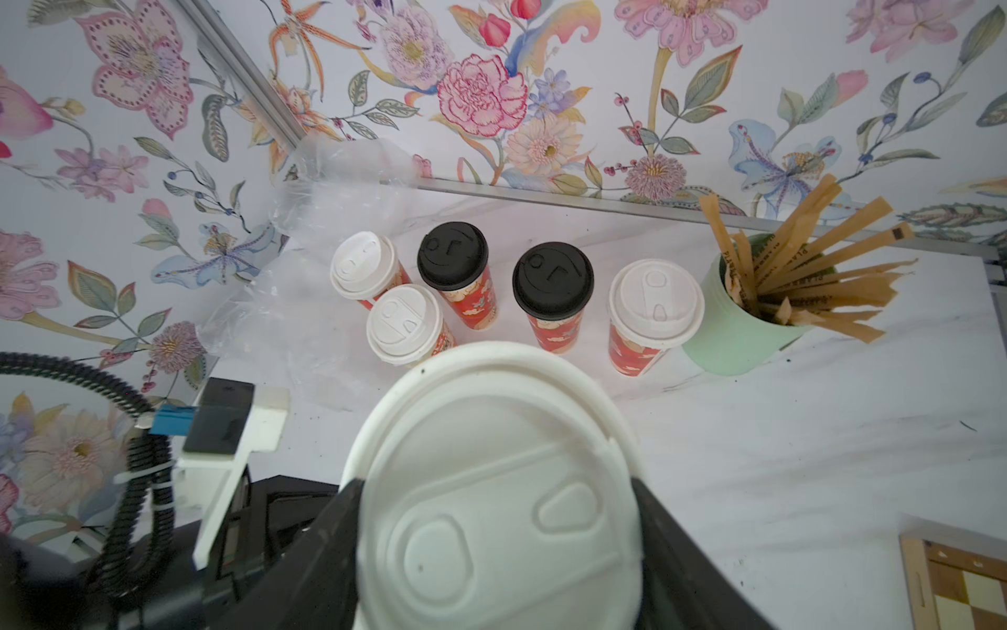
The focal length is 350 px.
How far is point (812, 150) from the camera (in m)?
0.474
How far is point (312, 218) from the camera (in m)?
0.691
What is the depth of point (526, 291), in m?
0.373
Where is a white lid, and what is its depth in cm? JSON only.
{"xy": [655, 294], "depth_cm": 34.2}
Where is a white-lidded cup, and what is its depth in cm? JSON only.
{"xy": [365, 270], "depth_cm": 43.0}
